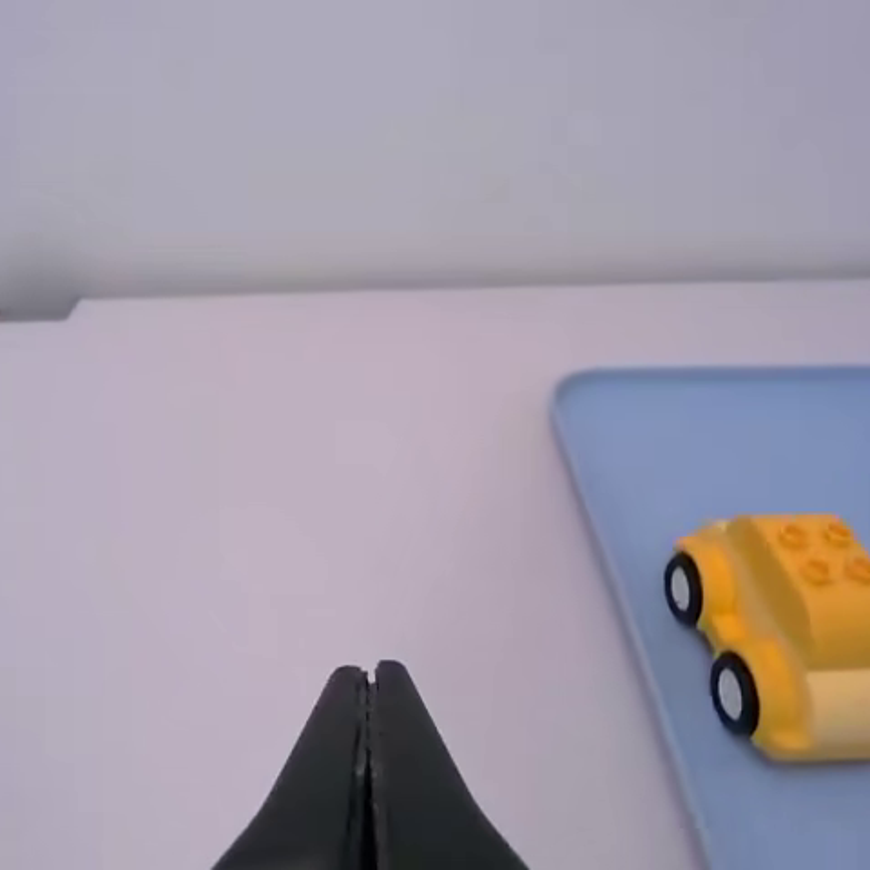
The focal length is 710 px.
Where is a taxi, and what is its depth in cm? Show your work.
Location: (827, 608)
Edge pixels: (767, 515), (816, 760)
Apparent size = sqrt((816 - 767)**2 + (760 - 515)**2) = 250 px
Actual size ~ 8.5 cm
Depth = focal length * actual size / apparent size = 710 * 8.5 / 250 = 24.1 cm
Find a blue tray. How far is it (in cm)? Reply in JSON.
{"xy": [591, 408], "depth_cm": 41.6}
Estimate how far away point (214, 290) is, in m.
0.568
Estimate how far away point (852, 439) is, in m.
0.389
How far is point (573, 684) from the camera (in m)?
0.276
